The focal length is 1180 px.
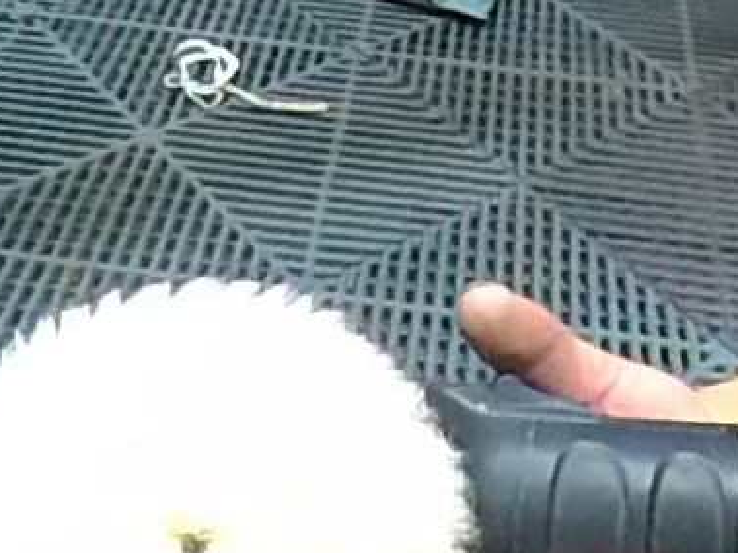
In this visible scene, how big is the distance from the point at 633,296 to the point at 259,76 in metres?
0.346

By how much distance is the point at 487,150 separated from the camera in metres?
0.904

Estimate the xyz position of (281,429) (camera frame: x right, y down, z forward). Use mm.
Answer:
(-18, 32, 247)

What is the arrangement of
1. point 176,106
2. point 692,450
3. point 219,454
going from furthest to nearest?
point 176,106 → point 692,450 → point 219,454

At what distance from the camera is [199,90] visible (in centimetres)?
92.0

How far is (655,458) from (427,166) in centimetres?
57.8

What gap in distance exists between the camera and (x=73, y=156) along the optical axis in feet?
2.866

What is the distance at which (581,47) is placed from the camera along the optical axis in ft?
3.283

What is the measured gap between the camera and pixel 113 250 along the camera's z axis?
811mm

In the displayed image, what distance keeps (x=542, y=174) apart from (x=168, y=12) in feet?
1.170

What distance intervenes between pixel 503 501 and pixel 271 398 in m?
0.100

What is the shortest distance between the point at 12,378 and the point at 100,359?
0.060ft

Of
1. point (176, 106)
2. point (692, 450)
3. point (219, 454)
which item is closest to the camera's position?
point (219, 454)

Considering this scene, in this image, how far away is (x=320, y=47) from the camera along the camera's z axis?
0.975m

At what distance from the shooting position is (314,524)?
0.244m

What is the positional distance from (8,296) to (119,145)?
0.160m

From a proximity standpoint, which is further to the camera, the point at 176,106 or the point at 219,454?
the point at 176,106

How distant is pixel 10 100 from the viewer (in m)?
0.910

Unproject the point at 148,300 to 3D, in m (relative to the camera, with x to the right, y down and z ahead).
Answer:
(-0.046, 0.005, 0.248)

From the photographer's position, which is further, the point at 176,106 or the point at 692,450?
the point at 176,106

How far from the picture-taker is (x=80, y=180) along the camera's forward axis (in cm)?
85.6

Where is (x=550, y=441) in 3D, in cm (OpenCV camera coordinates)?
(5.0, 4.5, 32.7)
